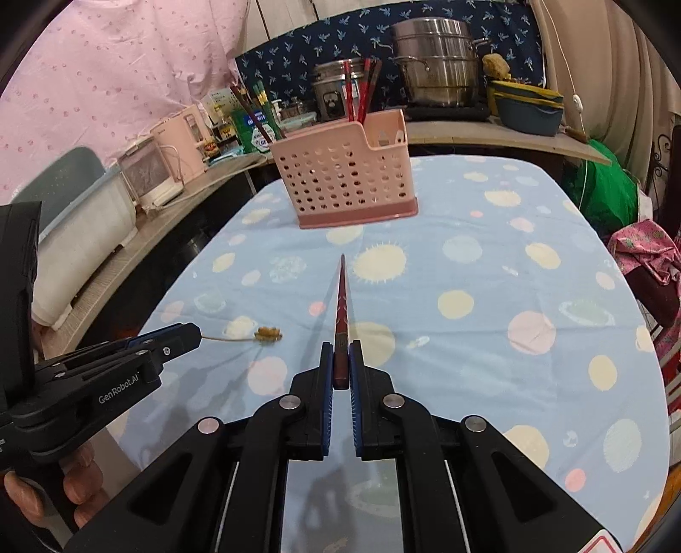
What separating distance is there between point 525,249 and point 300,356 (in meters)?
0.28

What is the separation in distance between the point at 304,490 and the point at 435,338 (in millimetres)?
163

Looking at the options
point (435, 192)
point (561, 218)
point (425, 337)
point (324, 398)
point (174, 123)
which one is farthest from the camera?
point (174, 123)

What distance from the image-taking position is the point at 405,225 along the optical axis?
13.39 inches

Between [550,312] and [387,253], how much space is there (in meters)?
0.20

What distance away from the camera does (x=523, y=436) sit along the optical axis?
131 millimetres

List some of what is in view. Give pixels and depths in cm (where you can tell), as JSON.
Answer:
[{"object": "worktop", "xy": [468, 297], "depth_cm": 23.3}, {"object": "red chopstick", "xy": [341, 306]}]

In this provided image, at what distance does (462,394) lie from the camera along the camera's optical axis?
0.565 ft

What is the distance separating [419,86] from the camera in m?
0.63

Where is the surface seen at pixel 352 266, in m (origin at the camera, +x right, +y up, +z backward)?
(0.011, 0.022, -0.310)

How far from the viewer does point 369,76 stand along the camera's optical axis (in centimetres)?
27.3

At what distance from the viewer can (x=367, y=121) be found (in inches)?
12.65

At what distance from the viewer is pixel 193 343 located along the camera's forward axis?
16.3 centimetres

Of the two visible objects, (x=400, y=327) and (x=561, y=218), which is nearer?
(x=400, y=327)

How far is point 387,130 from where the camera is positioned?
326 mm

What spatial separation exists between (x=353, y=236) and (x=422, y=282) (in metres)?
0.13

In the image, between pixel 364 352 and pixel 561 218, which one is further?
pixel 561 218

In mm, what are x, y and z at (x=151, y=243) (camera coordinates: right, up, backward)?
(-390, 87, -430)
